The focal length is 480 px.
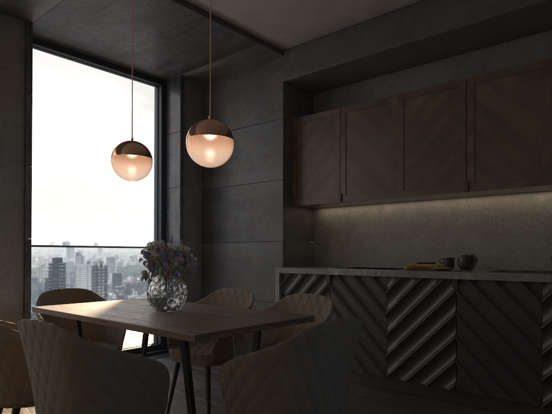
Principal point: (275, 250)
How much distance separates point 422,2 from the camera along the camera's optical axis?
370cm

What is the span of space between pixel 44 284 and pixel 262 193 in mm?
2205

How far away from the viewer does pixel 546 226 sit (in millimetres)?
3558

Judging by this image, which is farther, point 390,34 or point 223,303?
point 390,34

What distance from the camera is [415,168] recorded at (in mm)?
3877

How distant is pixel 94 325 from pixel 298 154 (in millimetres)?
2475

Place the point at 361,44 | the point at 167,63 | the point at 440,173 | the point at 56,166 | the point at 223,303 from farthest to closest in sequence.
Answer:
the point at 167,63 → the point at 56,166 → the point at 361,44 → the point at 440,173 → the point at 223,303

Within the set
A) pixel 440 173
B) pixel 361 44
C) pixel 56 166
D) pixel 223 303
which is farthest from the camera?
pixel 56 166

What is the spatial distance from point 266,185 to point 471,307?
229 cm

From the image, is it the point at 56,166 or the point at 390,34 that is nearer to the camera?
the point at 390,34

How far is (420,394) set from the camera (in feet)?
11.8

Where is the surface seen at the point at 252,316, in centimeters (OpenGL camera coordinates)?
(-12, -33, -235)

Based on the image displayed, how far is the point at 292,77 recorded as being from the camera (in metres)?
4.54

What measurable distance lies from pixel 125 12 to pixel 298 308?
2754 mm

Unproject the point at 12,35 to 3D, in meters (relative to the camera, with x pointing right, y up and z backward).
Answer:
(-2.15, 1.75, -3.88)

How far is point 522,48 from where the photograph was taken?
368 centimetres

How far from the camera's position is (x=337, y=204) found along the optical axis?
14.9 feet

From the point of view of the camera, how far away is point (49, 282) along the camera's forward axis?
4.36 meters

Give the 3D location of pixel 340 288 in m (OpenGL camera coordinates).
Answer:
(0.55, -0.33, -4.08)

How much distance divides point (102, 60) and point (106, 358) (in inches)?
155

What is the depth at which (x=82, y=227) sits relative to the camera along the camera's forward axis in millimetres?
4603

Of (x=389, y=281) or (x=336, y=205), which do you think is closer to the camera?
(x=389, y=281)

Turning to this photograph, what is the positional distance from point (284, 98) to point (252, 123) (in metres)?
0.44
